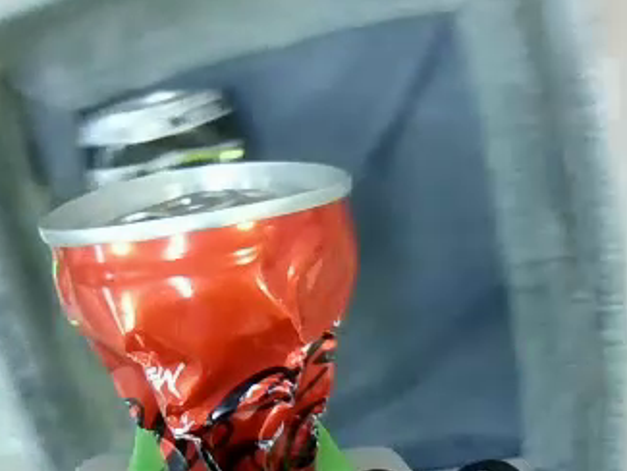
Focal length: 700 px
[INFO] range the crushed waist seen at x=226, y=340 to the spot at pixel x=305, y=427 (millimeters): 21
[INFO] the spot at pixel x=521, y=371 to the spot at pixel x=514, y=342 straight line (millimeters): 15
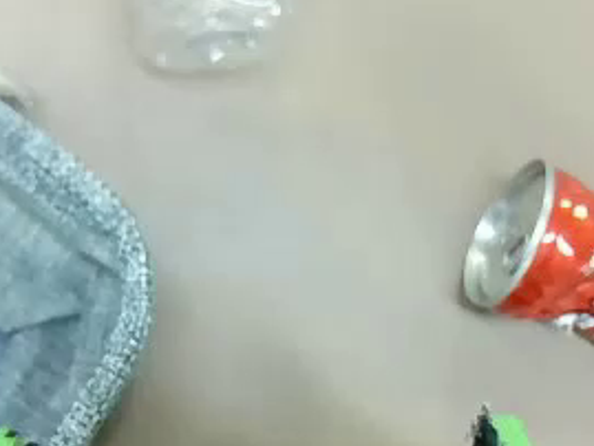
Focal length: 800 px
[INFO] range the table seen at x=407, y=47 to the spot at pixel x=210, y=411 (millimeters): 148
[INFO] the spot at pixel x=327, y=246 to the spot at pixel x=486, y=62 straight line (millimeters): 96
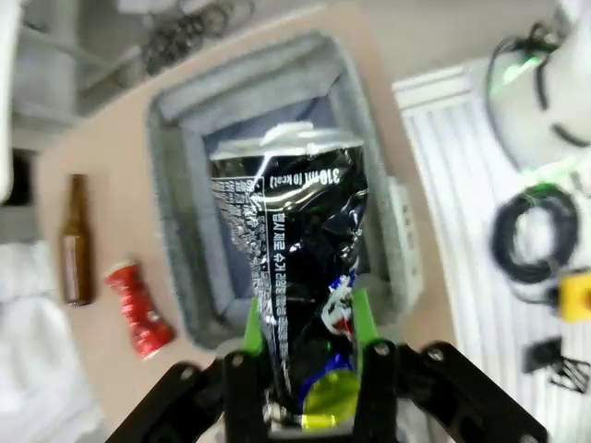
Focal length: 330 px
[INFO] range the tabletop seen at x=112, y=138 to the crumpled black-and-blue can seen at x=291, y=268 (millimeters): 444
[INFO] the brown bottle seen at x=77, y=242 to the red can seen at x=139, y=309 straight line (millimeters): 147
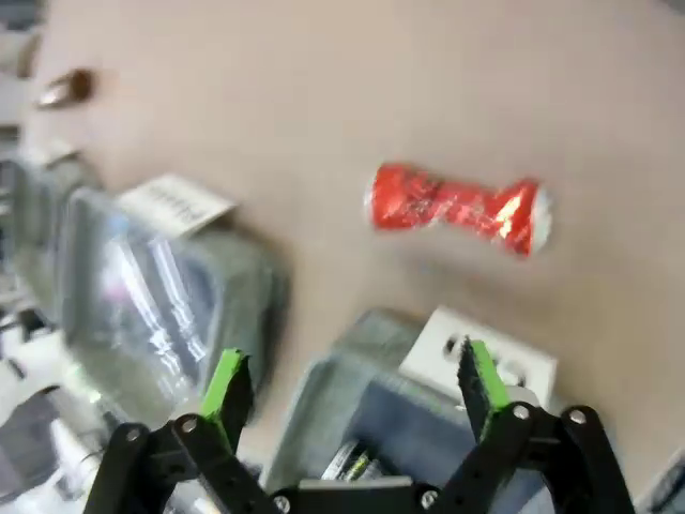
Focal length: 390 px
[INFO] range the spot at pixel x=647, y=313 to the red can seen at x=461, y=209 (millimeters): 178
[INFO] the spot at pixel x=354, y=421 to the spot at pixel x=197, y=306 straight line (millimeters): 221
